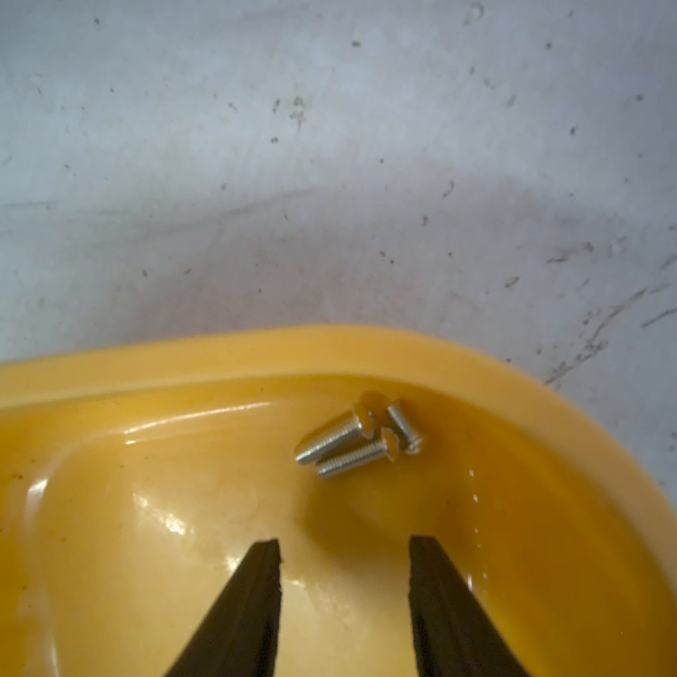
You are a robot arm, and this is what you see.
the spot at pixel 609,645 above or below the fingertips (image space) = below
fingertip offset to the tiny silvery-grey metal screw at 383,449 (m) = right by 0.01, up by 0.01, forward by 0.02
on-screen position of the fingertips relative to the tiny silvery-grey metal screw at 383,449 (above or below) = below
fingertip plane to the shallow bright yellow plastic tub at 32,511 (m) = 0.02
